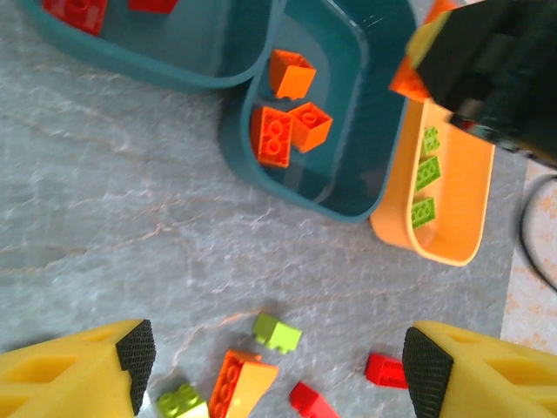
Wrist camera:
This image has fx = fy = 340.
Q: Were this image turned on its side counterclockwise, would the small red plastic brick at (385,370) be shown below or above the green lego at (281,337)?
A: above
Q: The arm must reach the small red plastic brick at (385,370), starting from the orange lego at (244,379); which direction across the image is that, right or left?
A: right
